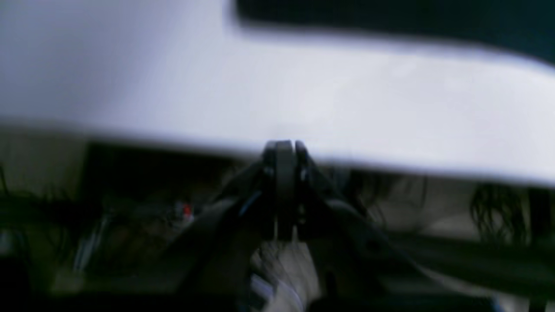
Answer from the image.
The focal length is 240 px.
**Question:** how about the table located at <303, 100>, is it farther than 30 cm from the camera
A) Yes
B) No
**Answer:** B)

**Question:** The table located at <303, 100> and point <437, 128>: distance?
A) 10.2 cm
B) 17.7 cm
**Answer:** A)

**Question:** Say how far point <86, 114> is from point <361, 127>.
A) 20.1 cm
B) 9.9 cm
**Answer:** A)

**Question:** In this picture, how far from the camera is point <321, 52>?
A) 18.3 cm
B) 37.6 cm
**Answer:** A)

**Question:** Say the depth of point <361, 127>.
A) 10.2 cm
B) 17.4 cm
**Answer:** B)

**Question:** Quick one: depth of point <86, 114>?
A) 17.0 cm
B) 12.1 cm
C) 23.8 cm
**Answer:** A)

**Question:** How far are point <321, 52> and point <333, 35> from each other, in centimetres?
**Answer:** 1.8 cm

